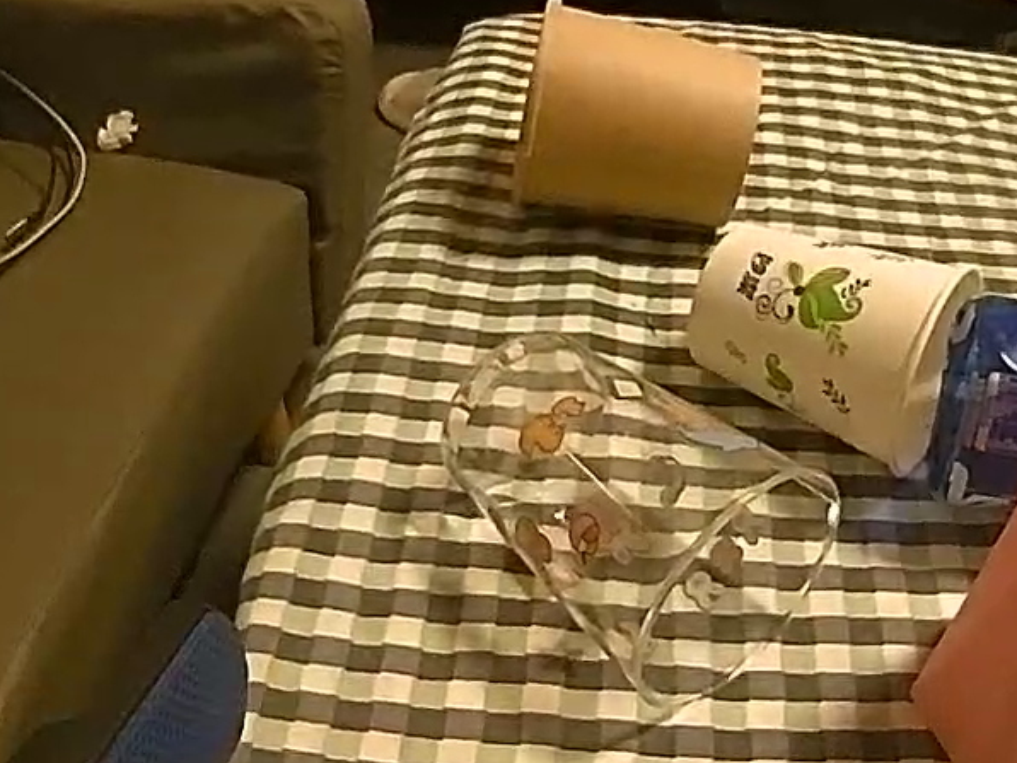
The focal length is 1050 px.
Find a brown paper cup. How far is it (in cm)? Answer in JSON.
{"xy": [637, 122], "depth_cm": 39.0}
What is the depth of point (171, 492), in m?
0.645
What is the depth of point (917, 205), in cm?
46.9
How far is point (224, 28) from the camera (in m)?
0.780
